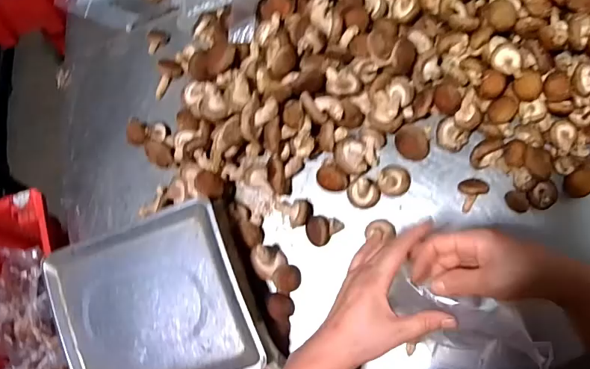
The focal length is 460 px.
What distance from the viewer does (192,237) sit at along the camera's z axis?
0.637 meters

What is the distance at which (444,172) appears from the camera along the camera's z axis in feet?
2.208

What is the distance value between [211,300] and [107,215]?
301 mm

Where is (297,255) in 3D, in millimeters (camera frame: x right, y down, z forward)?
(2, 108, 703)

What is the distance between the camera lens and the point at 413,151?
660 mm

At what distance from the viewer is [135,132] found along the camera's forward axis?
779 millimetres

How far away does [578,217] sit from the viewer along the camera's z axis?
621mm

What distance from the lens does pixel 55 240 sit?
2.597 ft

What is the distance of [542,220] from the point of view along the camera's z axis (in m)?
0.636

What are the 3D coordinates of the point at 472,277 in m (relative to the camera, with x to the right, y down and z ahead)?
(0.153, 0.086, 0.381)

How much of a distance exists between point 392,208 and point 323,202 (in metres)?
0.105

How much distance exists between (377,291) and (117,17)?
30.57 inches

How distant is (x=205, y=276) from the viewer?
624mm

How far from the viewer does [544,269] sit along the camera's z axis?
33.8 cm

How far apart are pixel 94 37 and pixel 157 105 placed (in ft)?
0.789

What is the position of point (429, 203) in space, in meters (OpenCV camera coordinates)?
(0.201, 0.030, 0.672)
